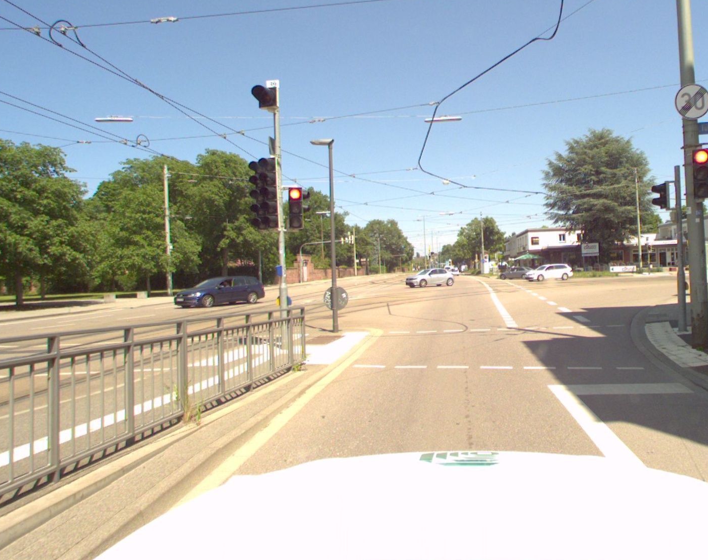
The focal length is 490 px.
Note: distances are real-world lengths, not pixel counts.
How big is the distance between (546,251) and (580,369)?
7053 cm

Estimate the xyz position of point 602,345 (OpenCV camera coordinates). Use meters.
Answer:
(4.69, 1.24, 8.45)

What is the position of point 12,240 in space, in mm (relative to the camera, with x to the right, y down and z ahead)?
(-16194, -1960, 27890)

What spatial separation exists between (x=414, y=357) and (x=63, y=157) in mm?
32093

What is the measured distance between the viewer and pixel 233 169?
51.6 m

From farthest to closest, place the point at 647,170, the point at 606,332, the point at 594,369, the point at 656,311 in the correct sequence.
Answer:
the point at 647,170, the point at 656,311, the point at 606,332, the point at 594,369

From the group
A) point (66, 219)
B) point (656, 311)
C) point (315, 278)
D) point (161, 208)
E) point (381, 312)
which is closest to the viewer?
point (656, 311)

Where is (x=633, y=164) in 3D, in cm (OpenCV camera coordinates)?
(3522, -1431, 5531)

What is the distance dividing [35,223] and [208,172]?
2375 cm

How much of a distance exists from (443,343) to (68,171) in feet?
100

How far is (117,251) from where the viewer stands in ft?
135

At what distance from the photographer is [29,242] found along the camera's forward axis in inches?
1113

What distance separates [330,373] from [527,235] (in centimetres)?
7210

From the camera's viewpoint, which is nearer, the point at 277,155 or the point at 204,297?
the point at 277,155

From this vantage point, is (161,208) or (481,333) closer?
(481,333)

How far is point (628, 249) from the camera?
186 feet

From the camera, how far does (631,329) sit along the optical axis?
10.0m

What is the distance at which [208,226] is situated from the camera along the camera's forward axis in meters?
51.7

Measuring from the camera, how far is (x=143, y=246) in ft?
132

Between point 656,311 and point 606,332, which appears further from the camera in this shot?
point 656,311

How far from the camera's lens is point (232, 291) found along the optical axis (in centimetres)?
2609

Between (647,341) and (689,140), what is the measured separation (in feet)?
12.2

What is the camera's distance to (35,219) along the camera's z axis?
30076 millimetres
